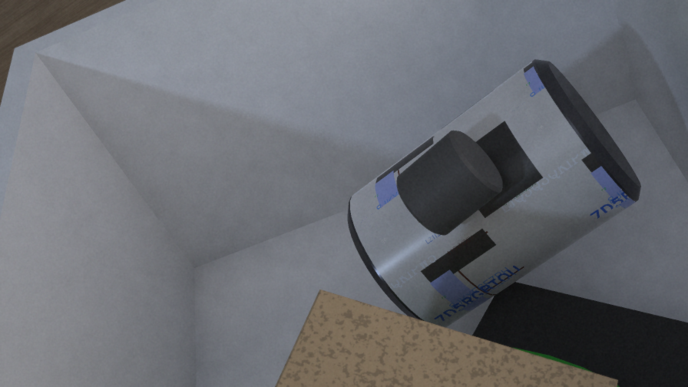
Hey, which is nearer the camera, point (x=324, y=104) or point (x=109, y=382)?
Answer: point (x=109, y=382)
What's the distance from my viewpoint to the can seen at (x=518, y=224), in millimeters? Digits only.
Answer: 387
Next, the distance between the can seen at (x=518, y=224) and the cylinder seen at (x=448, y=183). In millimeters, please. Digits only.
Answer: 45
For point (x=71, y=6) and the cylinder seen at (x=448, y=183), which is farther from the camera?
Answer: point (x=71, y=6)
Point (x=217, y=347) is how far from the camera, in millimeters? Digits only.
Answer: 518
Straight-line distance, point (x=627, y=353) to point (x=217, y=347), in millimeters? Digits only.
Answer: 226
How far away from the viewer does point (x=131, y=178) sit, in millimeters? Digits only.
Answer: 521
What distance separates point (x=411, y=73) from the camera, in millimeters? Digits only.
Answer: 500
